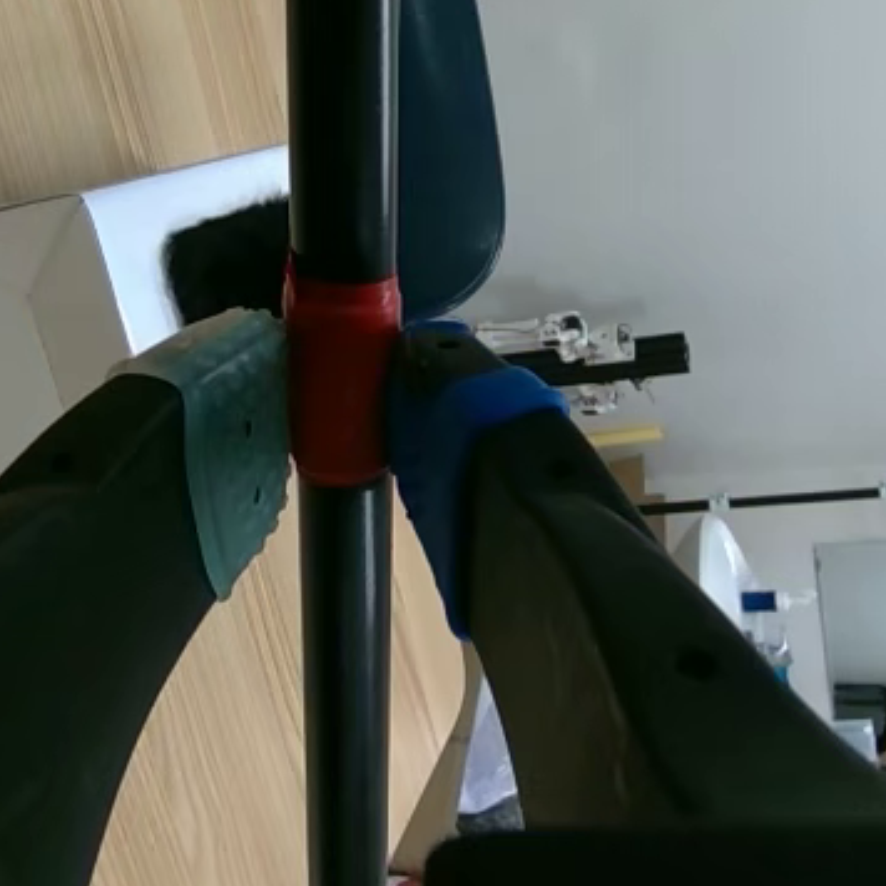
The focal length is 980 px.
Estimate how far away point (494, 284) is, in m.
1.99
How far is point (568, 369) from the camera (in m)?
1.96
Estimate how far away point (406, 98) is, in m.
0.69
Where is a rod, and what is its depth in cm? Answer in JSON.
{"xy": [337, 36], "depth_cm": 10.8}
